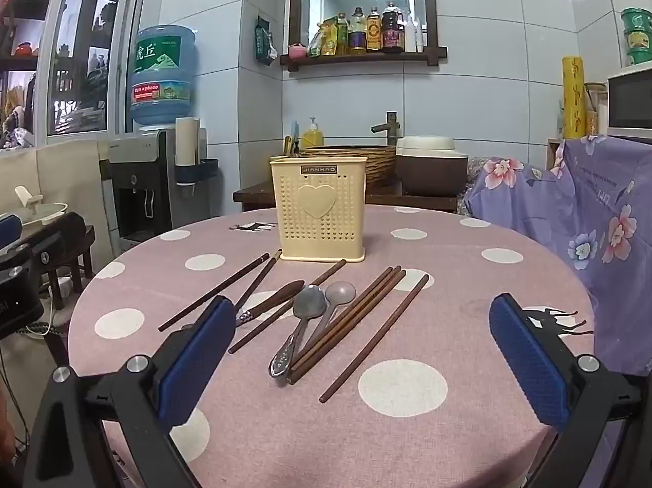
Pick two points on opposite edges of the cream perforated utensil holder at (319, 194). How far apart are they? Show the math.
Actual span ≈ 13.1 cm
Edge pixels: (277, 209), (363, 209)
Span in the image = 363 - 277 = 86 px
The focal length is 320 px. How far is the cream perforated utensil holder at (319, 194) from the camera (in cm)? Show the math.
Distance from the camera = focal length · actual span / span in the image = 320 · 13.1 / 86 = 48.7 cm
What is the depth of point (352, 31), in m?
1.27
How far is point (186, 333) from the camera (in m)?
0.08
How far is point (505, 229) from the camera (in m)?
0.62
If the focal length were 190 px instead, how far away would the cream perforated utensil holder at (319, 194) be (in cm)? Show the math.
Distance from the camera = focal length · actual span / span in the image = 190 · 13.1 / 86 = 28.9 cm
